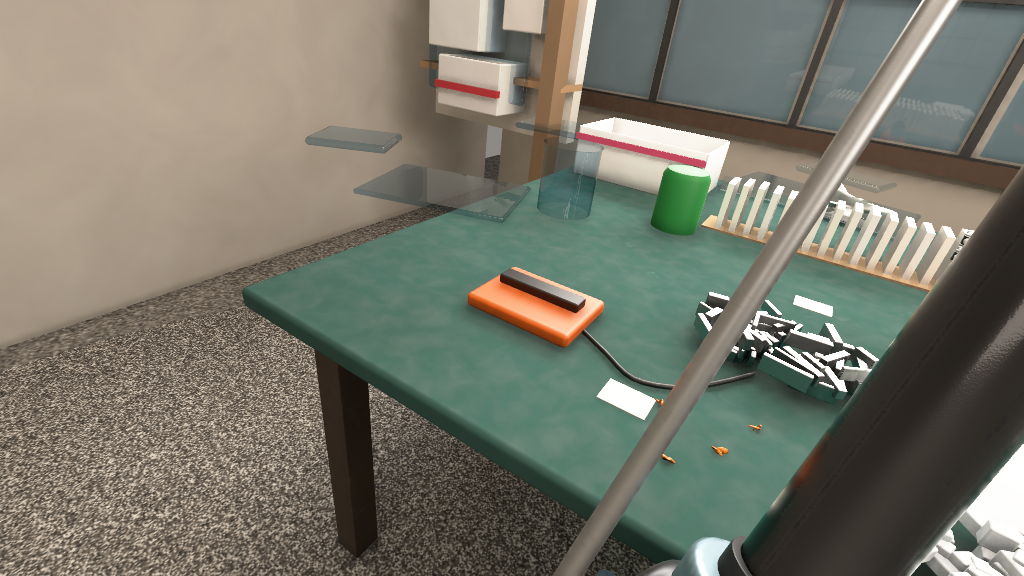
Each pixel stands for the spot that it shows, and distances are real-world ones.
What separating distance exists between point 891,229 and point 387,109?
246.4cm

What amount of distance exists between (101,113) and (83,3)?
34.3 cm

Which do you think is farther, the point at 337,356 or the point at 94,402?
the point at 94,402

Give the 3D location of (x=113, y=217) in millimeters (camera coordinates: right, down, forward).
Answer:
(-1531, -271, 1826)

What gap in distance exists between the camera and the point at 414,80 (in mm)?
2840

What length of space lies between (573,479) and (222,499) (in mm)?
1176

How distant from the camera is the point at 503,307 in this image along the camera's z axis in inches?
31.35

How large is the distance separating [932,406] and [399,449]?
4.711ft

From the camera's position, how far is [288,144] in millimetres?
2316

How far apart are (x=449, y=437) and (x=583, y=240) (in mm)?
810

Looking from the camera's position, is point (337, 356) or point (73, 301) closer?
point (337, 356)

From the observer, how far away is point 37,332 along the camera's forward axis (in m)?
1.755

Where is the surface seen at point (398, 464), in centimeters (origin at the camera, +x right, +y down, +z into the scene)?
(-34.2, 53.1, 143.0)

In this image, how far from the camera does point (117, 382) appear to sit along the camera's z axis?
63.09 inches

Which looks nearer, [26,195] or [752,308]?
[752,308]

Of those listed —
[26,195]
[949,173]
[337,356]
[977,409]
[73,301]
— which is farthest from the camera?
[949,173]

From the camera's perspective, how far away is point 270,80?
2.138 metres

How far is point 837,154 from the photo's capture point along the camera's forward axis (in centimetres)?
23.6

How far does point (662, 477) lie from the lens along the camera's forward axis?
1.819ft

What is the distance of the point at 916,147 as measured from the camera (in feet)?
7.194

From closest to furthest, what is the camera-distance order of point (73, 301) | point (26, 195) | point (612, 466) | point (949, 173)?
point (612, 466) → point (26, 195) → point (73, 301) → point (949, 173)

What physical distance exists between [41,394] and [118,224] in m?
0.672

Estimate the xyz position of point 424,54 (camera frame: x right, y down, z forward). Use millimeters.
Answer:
(-522, -1393, 2834)
